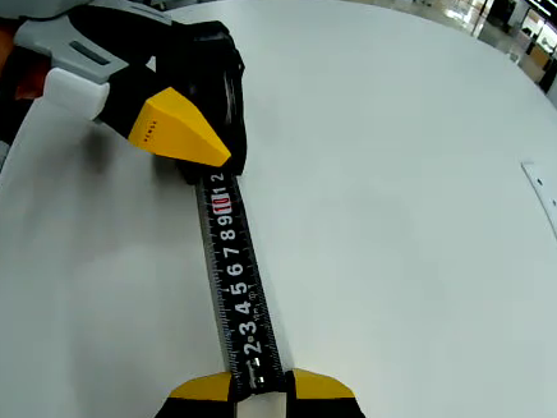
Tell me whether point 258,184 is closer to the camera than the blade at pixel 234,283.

No.

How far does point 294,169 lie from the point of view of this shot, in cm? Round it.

18 centimetres or so.

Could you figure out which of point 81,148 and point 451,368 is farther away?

Point 81,148 lies farther out.

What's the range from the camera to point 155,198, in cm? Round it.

I'd say 16 centimetres.

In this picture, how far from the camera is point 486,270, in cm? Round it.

Estimated at 16 centimetres.

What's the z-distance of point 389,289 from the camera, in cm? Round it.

Depth: 15 centimetres.

